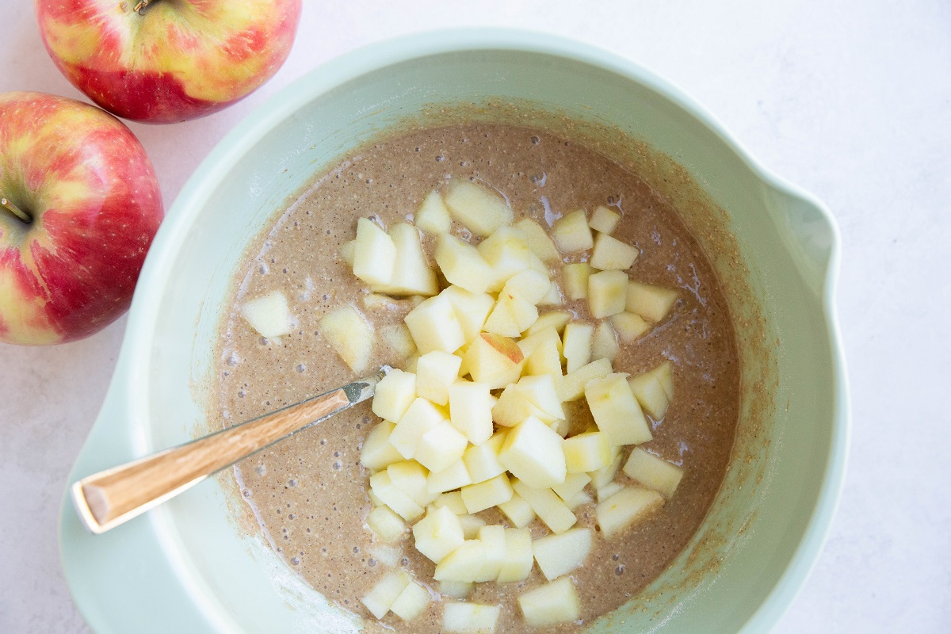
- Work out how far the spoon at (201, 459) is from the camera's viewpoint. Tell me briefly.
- 0.347 m, roughly.
